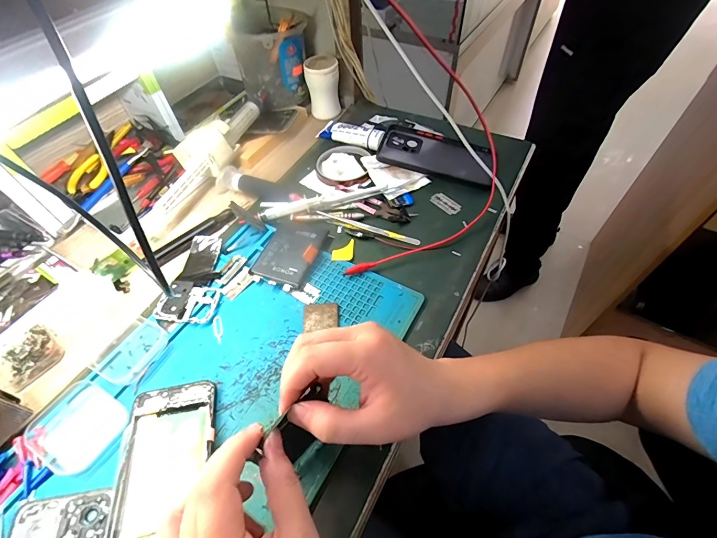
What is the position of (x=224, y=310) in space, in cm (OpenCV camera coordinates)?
(-14.5, 4.5, 38.7)

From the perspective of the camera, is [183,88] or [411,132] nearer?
[411,132]

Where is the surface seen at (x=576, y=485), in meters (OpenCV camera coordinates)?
(0.277, 0.275, 0.453)

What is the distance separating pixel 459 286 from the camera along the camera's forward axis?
395 mm

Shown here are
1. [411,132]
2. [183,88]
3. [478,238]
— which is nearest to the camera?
[478,238]

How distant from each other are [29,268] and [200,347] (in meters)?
0.276

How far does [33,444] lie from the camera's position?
308 mm

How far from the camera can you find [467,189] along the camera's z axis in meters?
0.475

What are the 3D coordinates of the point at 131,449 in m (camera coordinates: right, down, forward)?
(-0.194, 0.154, 0.304)

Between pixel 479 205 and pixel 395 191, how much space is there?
110 millimetres

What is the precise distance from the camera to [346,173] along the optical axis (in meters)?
0.510

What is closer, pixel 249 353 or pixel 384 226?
pixel 249 353

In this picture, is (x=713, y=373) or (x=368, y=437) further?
(x=713, y=373)

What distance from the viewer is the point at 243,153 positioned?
53.7 cm

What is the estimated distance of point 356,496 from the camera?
283 millimetres

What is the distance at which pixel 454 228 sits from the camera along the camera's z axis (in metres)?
0.439

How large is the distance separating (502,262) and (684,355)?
0.769 feet

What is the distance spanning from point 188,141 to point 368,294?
0.344 metres

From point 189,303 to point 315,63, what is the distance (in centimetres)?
41.7

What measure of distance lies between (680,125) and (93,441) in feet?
3.994

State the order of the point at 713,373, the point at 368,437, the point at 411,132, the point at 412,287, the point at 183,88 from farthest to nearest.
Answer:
the point at 183,88
the point at 411,132
the point at 412,287
the point at 713,373
the point at 368,437

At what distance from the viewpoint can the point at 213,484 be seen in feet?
0.626

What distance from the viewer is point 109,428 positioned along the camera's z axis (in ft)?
1.029
